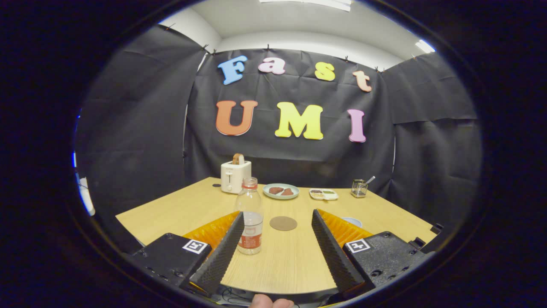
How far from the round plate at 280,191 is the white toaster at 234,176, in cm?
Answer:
About 25.3 centimeters apart.
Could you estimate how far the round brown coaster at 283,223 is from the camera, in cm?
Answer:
About 41.6 centimeters.
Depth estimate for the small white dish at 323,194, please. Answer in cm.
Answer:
68.2 centimeters.
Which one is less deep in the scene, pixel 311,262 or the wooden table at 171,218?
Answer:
Pixel 311,262 is nearer the lens.
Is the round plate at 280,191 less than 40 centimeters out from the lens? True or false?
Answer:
false
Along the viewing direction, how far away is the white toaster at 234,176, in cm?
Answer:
64.9 centimeters, roughly.
